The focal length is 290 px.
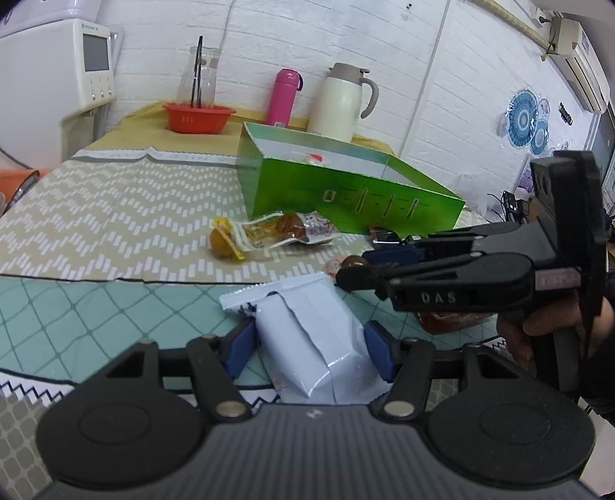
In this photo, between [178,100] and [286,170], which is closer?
[286,170]

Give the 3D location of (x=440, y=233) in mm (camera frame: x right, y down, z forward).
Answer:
(107, -19, 231)

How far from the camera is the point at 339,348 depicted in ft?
0.446

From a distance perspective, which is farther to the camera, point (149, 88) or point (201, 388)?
point (149, 88)

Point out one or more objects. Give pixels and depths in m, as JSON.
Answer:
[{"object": "green box", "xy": [346, 192], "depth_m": 0.286}, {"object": "white snack packet", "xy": [308, 339], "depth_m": 0.138}, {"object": "red basket", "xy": [198, 115], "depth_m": 0.535}]

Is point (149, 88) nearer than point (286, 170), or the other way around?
point (286, 170)

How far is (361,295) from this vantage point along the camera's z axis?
22.7 cm

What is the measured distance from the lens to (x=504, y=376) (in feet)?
0.229

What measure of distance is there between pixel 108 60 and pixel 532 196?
2034mm

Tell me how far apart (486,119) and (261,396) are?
4.332 ft

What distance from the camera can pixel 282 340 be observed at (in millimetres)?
135

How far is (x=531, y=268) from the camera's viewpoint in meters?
0.120

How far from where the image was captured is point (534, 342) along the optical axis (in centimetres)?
14.3

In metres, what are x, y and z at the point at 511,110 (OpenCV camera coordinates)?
(0.913, -0.683, 0.991)

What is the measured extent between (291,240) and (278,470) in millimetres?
200

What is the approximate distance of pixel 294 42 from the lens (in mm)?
642

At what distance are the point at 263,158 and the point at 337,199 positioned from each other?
87mm

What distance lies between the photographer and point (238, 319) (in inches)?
6.70
